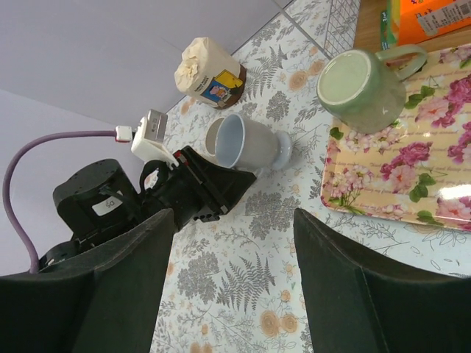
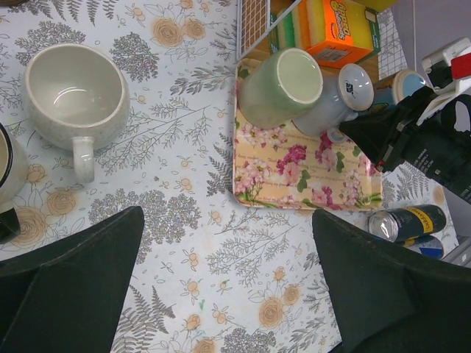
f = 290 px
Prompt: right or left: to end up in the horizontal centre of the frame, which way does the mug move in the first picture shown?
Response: left

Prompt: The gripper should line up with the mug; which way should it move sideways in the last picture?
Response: left

